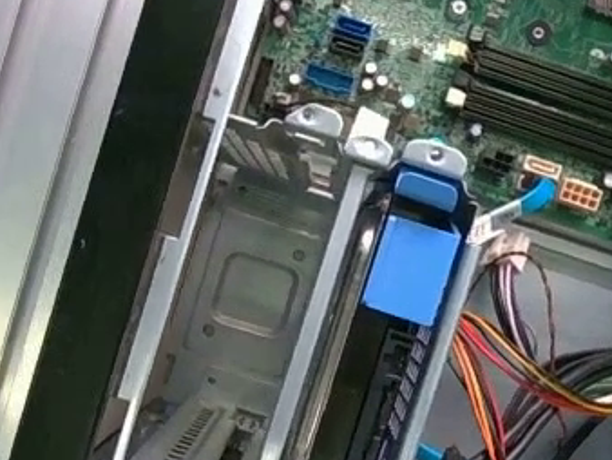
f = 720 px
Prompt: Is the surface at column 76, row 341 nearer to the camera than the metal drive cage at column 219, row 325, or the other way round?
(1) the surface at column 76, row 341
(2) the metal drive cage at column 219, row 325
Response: (1) the surface at column 76, row 341

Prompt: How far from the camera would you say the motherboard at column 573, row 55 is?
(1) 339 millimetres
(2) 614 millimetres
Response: (1) 339 millimetres

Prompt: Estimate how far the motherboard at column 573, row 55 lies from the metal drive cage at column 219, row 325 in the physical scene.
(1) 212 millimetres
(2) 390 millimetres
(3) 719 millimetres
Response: (1) 212 millimetres

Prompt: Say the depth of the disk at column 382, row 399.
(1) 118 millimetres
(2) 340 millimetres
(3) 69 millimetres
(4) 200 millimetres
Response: (4) 200 millimetres

